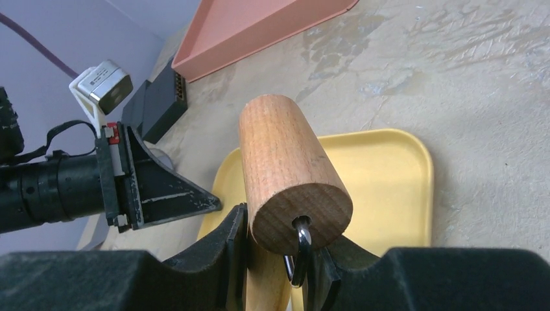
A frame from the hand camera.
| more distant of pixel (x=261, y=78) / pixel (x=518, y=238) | pixel (x=261, y=78) |
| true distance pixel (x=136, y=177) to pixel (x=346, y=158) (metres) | 0.192 |
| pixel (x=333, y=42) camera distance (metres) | 0.297 |
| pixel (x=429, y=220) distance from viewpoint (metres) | 0.167 |
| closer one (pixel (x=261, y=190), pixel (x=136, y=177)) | pixel (x=261, y=190) |
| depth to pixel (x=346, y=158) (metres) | 0.227 |
